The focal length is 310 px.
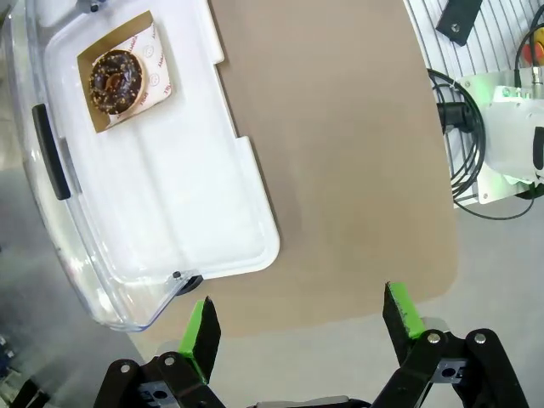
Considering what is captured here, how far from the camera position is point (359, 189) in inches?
15.53

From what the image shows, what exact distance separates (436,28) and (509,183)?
31.5 centimetres

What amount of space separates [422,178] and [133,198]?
41.8 centimetres

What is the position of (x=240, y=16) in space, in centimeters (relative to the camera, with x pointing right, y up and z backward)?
(-3.9, 24.8, -34.5)

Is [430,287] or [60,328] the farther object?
[60,328]

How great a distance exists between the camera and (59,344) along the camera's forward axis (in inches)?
79.06

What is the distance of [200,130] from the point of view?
39.3cm

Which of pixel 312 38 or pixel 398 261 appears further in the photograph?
pixel 398 261

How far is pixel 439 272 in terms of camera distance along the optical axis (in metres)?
0.414

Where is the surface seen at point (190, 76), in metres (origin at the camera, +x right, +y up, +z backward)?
(-0.105, 0.172, -0.371)

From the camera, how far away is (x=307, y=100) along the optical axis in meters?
0.369

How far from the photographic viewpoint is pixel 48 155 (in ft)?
0.734

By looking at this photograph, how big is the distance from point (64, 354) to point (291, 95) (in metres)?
2.857

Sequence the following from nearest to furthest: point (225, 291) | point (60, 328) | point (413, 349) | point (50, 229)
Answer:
point (413, 349)
point (50, 229)
point (225, 291)
point (60, 328)

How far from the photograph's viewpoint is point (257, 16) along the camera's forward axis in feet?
1.124

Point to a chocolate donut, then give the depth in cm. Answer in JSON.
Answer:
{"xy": [117, 71], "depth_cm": 35.6}

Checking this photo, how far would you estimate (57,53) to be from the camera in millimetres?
379

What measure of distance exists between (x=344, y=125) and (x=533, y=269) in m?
0.862
